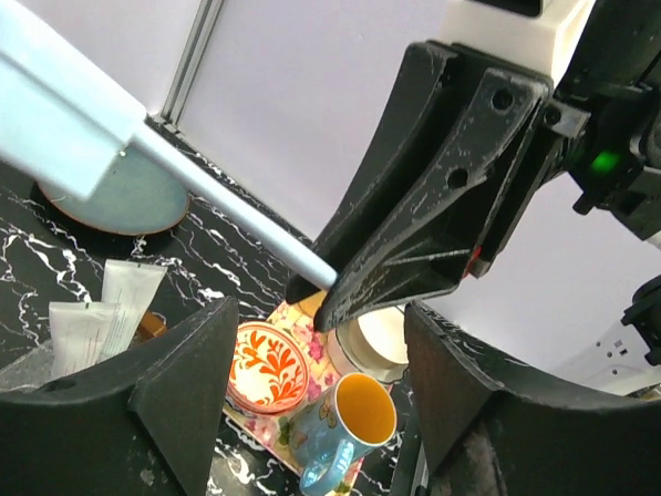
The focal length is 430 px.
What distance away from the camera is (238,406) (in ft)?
1.550

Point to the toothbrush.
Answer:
[206,194]

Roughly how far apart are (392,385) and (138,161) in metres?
0.550

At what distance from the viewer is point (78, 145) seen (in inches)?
2.90

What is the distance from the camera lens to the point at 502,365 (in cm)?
8.8

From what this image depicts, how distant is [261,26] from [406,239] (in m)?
0.707

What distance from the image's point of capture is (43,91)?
0.068m

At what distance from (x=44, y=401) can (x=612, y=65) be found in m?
0.257

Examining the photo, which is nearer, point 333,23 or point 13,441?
point 13,441

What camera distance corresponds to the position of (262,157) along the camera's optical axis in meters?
0.878

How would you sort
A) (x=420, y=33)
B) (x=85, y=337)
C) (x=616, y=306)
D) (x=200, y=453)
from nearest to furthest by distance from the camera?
1. (x=200, y=453)
2. (x=85, y=337)
3. (x=420, y=33)
4. (x=616, y=306)

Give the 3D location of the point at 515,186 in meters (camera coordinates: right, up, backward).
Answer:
(0.084, 0.028, -0.196)

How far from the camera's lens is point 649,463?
1.68 inches

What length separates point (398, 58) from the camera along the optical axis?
71.0cm

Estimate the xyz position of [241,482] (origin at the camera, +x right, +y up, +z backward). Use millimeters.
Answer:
(-99, -261, -472)

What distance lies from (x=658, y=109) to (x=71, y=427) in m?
0.279

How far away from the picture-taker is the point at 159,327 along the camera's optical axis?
0.455 m

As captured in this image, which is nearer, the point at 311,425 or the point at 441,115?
the point at 441,115
